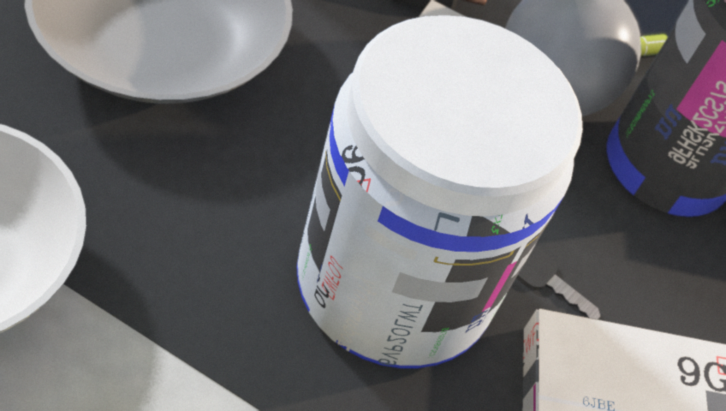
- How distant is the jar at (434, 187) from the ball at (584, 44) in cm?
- About 17.6 cm
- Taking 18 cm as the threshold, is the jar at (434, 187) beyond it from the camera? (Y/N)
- Y
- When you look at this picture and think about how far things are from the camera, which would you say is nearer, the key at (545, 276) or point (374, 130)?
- Point (374, 130)
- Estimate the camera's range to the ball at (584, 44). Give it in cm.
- About 45.9 cm
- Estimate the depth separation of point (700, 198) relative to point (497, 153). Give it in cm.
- About 14.3 cm
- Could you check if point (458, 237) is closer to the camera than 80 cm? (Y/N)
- Y
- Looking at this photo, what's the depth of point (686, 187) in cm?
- About 46.2 cm
